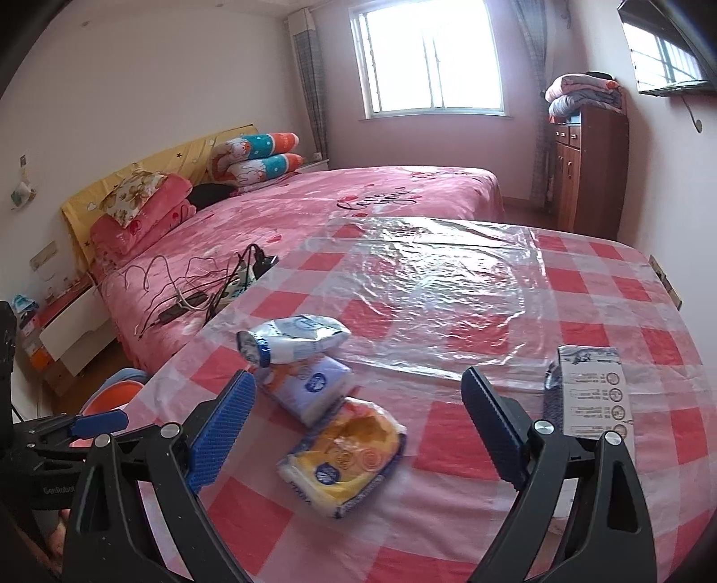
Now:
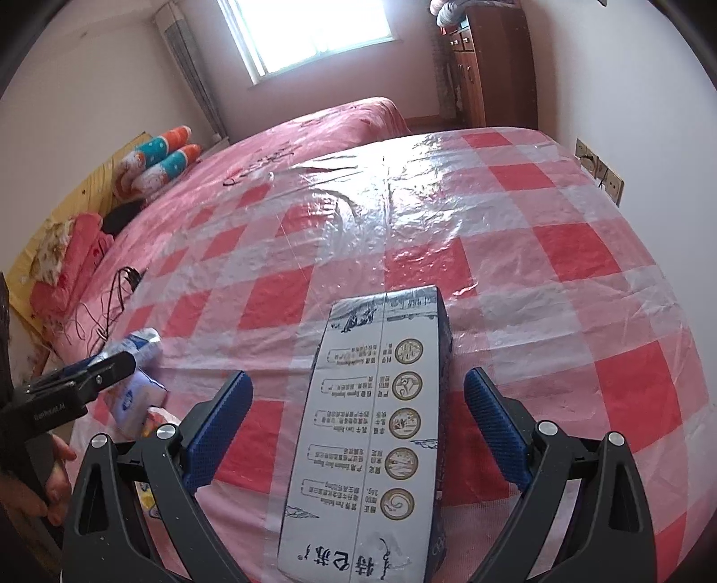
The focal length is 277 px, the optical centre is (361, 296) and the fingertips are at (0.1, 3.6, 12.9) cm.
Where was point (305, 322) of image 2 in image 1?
[513, 356]
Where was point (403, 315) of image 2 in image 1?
[606, 360]
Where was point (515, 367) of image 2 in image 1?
[637, 406]
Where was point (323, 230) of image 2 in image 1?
[504, 289]
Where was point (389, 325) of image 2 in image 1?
[600, 365]
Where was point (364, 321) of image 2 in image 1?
[585, 360]
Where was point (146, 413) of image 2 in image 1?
[339, 401]
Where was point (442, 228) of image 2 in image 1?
[592, 314]
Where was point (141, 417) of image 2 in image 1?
[329, 404]
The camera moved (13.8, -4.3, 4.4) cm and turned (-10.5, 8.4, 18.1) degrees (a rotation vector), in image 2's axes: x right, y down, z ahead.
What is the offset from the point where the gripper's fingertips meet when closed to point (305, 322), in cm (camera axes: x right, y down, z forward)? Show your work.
Match in image 1: (513, 356)
Lens distortion: too large to triangulate
Depth: about 18.1 cm
Right of the camera = (x - centre x) * depth / focal length = (305 - 361) * 18.1 / 277 = -3.7 cm
Down from the camera = (y - centre y) * depth / focal length = (322 - 296) * 18.1 / 277 = 1.7 cm
From the fingertips = (right, down, depth) - fingertips = (-3.7, 1.7, 18.1) - (0.1, 3.6, 12.9) = (-3.8, -1.9, 5.2) cm
Between the fingers? no
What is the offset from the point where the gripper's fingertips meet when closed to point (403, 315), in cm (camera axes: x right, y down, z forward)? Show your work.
Match in image 1: (606, 360)
Lens distortion: too large to triangulate
Depth: about 11.9 cm
Right of the camera = (x - centre x) * depth / focal length = (403 - 361) * 11.9 / 277 = 1.8 cm
Down from the camera = (y - centre y) * depth / focal length = (315 - 296) * 11.9 / 277 = 0.8 cm
From the fingertips = (right, down, depth) - fingertips = (1.8, 0.8, 11.9) - (0.1, 3.6, 12.9) = (1.7, -2.8, -1.0) cm
Between the fingers? no
